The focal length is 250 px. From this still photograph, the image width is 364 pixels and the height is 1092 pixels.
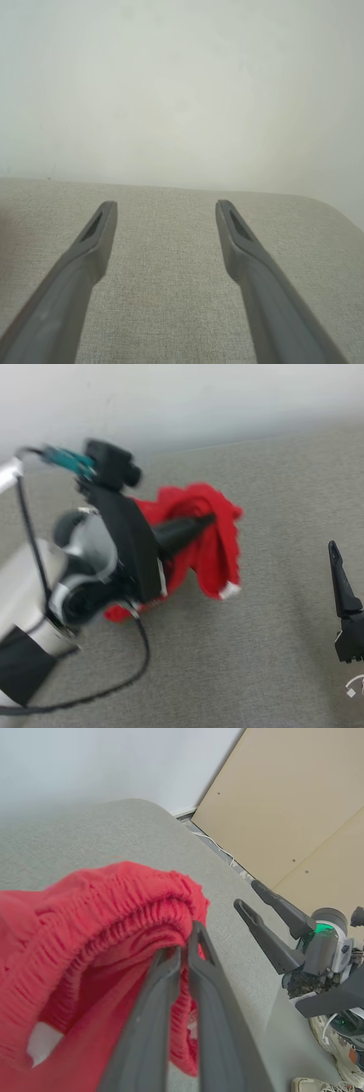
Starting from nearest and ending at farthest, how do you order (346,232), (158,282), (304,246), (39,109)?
(158,282) → (304,246) → (346,232) → (39,109)

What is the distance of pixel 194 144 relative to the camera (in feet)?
1.786

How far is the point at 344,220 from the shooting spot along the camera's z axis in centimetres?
41.3

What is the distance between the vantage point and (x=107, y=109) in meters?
0.496

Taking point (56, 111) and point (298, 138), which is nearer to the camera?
point (56, 111)

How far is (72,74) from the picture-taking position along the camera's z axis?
458 millimetres

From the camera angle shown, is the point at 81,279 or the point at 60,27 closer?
the point at 81,279

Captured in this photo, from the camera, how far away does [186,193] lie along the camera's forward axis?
16.24 inches

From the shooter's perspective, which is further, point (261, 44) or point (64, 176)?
point (64, 176)

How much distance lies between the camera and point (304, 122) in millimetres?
537

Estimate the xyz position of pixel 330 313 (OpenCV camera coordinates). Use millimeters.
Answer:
(143, 126, 239)

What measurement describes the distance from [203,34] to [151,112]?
172mm

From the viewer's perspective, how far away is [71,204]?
1.089 ft

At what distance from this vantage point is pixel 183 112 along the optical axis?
1.671 ft

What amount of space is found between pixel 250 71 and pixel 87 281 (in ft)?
1.640

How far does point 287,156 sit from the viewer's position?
573 millimetres

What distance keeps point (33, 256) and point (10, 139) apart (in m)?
0.381

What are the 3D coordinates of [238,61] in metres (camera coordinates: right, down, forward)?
(0.106, -0.228, 0.471)

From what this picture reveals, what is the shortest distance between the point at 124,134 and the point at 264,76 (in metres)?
0.303

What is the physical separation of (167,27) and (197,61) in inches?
3.17

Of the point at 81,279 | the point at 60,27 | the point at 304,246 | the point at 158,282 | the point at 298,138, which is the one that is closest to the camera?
the point at 81,279

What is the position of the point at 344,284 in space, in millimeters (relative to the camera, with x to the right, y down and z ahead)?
(180, 113, 276)

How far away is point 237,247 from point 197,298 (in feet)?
0.565
